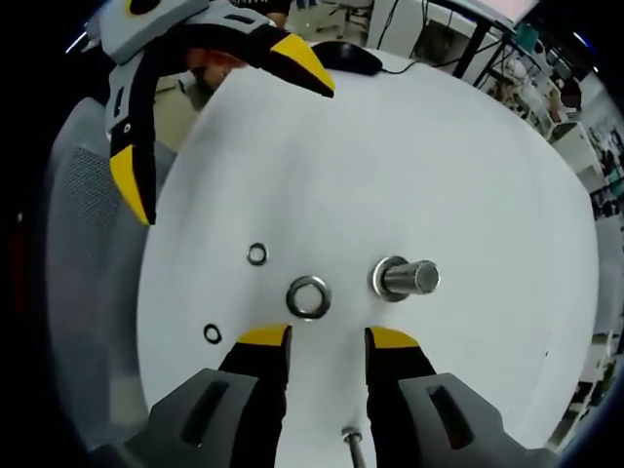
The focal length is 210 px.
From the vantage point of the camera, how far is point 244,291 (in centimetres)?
16.0

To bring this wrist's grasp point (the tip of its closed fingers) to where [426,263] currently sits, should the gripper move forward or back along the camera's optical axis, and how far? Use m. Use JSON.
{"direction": "back", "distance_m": 0.027}

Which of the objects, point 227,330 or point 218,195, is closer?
point 227,330

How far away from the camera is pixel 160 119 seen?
25.89 inches

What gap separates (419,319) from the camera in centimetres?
15.5

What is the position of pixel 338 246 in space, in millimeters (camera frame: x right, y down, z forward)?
(16, 6, 168)

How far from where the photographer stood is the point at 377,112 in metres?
0.202

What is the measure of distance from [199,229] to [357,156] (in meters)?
0.166

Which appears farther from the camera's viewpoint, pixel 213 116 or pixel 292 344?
pixel 213 116

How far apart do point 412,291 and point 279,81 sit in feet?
0.936

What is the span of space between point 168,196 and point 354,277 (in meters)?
0.209

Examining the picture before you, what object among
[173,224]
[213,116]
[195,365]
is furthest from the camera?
[213,116]

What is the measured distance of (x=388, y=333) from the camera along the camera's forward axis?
0.292 feet

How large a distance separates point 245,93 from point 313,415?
14.60 inches

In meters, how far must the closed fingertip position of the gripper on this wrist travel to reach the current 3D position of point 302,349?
0.041

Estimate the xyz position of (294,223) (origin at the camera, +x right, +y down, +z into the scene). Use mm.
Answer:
(-21, -12, 172)

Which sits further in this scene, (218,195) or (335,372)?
(218,195)

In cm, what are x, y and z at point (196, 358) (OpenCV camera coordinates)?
(-11.6, 11.2, 14.5)

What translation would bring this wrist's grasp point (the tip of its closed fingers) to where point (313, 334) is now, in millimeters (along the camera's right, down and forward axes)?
(-9, 15, 27)

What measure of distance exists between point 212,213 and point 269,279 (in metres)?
0.084

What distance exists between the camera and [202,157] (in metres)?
0.188

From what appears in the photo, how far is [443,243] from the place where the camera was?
16.9 centimetres

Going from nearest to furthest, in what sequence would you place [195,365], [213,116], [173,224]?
[195,365] < [173,224] < [213,116]

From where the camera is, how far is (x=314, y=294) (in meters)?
0.160

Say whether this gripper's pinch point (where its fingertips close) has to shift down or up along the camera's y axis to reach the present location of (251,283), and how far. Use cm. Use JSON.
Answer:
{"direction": "up", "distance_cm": 2.5}

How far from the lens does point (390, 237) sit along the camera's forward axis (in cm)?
17.0

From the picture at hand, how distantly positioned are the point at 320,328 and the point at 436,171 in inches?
7.51
